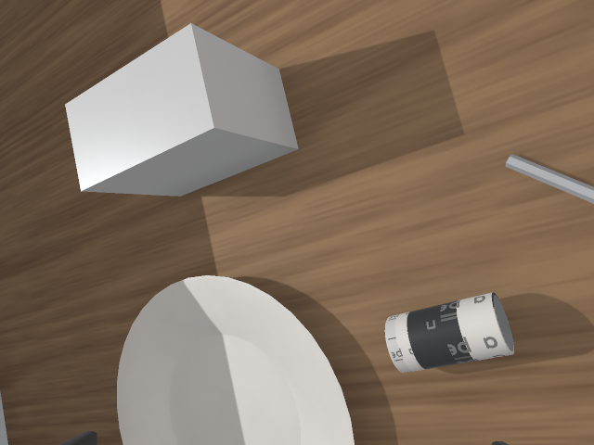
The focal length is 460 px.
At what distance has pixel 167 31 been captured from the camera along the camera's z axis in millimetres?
384

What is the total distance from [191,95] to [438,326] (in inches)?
7.21

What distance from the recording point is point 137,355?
38.5 cm

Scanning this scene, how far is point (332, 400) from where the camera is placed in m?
0.293

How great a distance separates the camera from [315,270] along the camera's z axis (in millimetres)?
317

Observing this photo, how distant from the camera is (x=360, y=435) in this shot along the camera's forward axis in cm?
30.2

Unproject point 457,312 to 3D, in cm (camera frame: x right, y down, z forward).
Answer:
(8.5, 4.8, 24.3)

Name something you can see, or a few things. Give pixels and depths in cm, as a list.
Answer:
- hex key (551, 178): 24.0 cm
- plate (225, 372): 35.2 cm
- block (179, 119): 25.6 cm
- battery (449, 334): 24.1 cm

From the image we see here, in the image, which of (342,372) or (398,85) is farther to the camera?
(342,372)

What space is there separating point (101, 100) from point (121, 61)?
5.73 inches

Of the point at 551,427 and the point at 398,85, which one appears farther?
the point at 398,85

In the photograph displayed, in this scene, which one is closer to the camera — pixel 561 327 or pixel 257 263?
pixel 561 327

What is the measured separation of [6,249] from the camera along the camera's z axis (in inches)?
20.06

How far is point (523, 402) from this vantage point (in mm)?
253

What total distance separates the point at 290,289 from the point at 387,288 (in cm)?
7.2

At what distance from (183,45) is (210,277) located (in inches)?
6.43

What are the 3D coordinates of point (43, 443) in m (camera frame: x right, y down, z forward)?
(-0.265, 0.231, 0.479)

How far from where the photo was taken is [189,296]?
354mm
